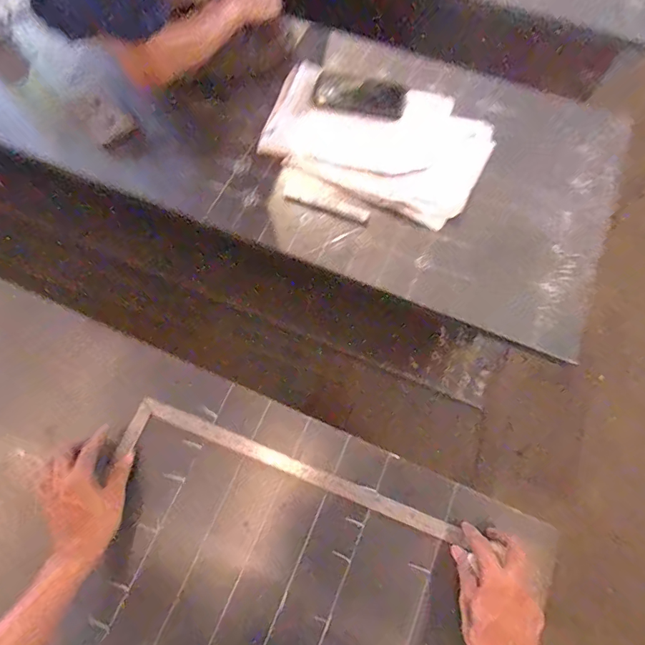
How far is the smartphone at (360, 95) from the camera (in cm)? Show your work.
Edges: (314, 88), (406, 103)
Physical size across the view ~ 17.6 cm
Size in pixels = sqrt((406 - 314)**2 + (103 - 88)**2) = 93 px
Focal length ~ 420 px
Depth = focal length * physical size / size in pixels = 420 * 17.6 / 93 = 79.5 cm
